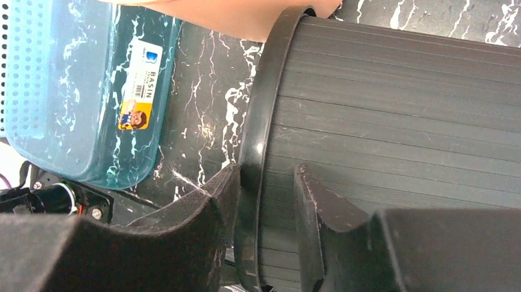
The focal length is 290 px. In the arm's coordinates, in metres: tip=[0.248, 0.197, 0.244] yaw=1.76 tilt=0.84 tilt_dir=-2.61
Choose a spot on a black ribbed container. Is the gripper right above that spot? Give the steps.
Black ribbed container: pixel (416, 115)
Where the gripper would land: (265, 169)
Offset right in the picture ~ 0.072 m
Offset up in the picture ~ 0.027 m
Picture right, in the arm's axes = (cos(yaw), sin(yaw)) = (cos(1.76), sin(1.76)) = (-0.188, 0.982)
Picture up, in the arm's axes = (-sin(yaw), cos(yaw)) = (-0.982, -0.188)
Move = offset right * picture right + offset up * picture up = 0.072 * (-0.188, 0.982) + 0.027 * (-0.982, -0.188) = (-0.040, 0.066) m
New position = tip + move = (0.248, 0.197) + (-0.040, 0.066) = (0.208, 0.263) m
Length of the move = sqrt((-0.040)**2 + 0.066**2) = 0.077 m
Lined up (within 0.02 m)? 0.077 >= 0.02, so no
